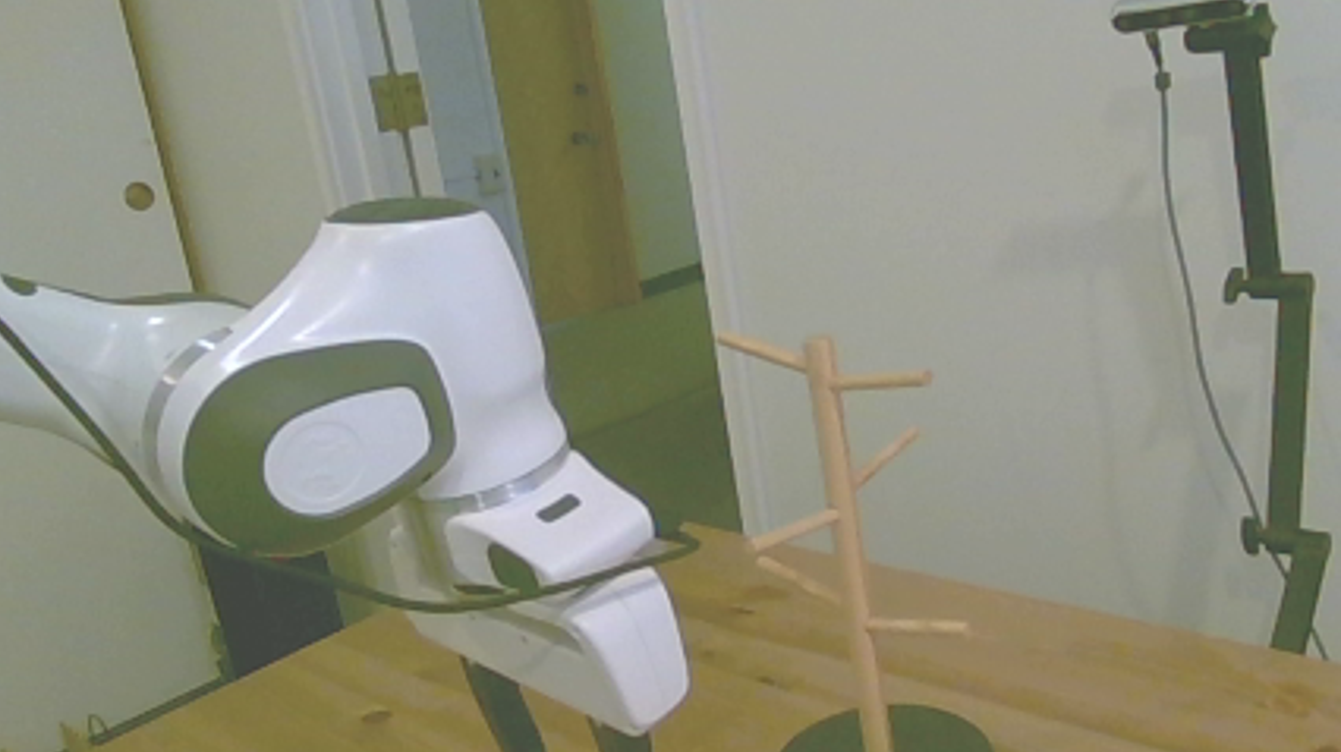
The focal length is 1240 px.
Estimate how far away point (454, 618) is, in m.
0.661
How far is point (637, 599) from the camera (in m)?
0.572
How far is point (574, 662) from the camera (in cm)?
59.3
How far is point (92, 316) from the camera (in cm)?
55.0
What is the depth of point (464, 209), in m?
0.555
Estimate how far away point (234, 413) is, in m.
0.482
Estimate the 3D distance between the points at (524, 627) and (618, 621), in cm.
7.6
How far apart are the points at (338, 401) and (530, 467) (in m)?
0.107
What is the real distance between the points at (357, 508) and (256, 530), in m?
0.039
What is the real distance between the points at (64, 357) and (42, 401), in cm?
2.1
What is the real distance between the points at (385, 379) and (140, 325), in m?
0.142
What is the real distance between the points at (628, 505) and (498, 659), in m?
0.129
